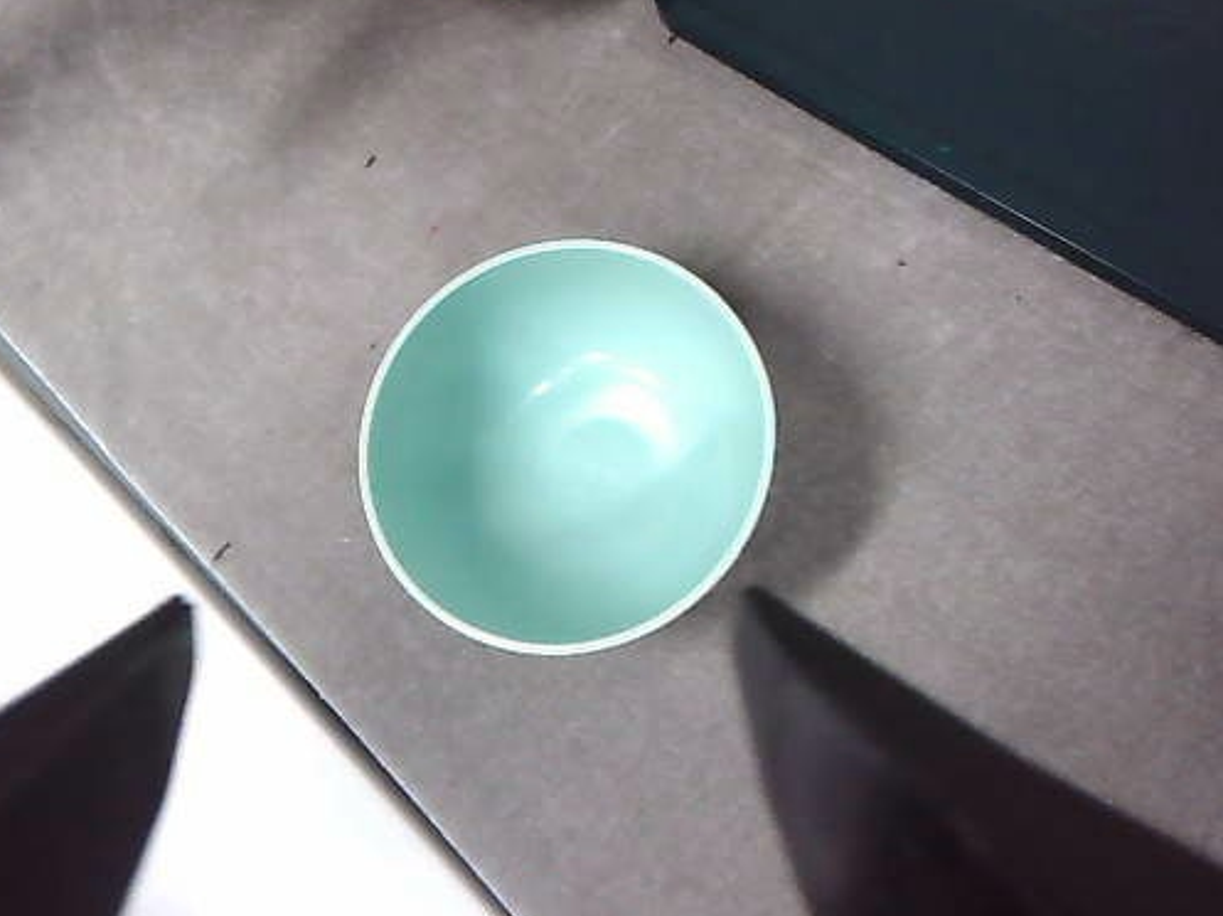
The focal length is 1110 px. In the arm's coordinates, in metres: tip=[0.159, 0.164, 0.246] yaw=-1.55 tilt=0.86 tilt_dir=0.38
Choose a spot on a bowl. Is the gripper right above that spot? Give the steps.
Bowl: pixel (567, 446)
Going straight down, the gripper lands at: (759, 767)
Offset right in the image ≈ -0.051 m
Offset up in the image ≈ 0.099 m
Image right, in the arm's axes = (cos(yaw), sin(yaw)) = (cos(-1.55), sin(-1.55)) = (0.021, -1.000)
Image up, in the arm's axes = (-sin(yaw), cos(yaw)) = (1.000, 0.021)
Move = offset right × image right + offset up × image up = -0.051 × (0.021, -1.000) + 0.099 × (1.000, 0.021) = (0.098, 0.053) m
New position = tip + move = (0.159, 0.164) + (0.098, 0.053) = (0.257, 0.217) m
Distance to move = √(0.098² + 0.053²) = 0.111 m
Lined up (within 0.02 m)? 0.111 ≥ 0.02, so no
